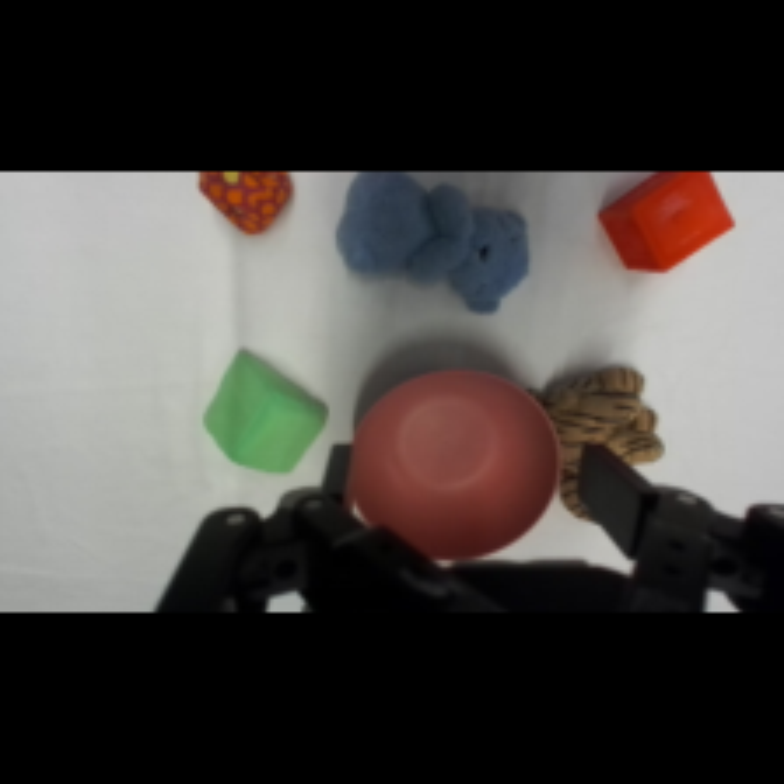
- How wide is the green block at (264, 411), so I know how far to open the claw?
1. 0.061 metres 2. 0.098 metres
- 2
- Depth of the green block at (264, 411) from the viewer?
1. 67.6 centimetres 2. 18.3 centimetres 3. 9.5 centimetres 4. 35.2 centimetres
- 4
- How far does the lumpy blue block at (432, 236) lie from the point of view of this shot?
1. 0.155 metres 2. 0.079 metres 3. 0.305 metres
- 3
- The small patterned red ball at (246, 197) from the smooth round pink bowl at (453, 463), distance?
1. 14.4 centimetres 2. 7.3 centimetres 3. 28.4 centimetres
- 3
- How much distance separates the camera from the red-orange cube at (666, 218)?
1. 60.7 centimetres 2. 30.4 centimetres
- 2
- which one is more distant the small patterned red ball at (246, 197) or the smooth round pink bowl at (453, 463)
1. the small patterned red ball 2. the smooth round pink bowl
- 2
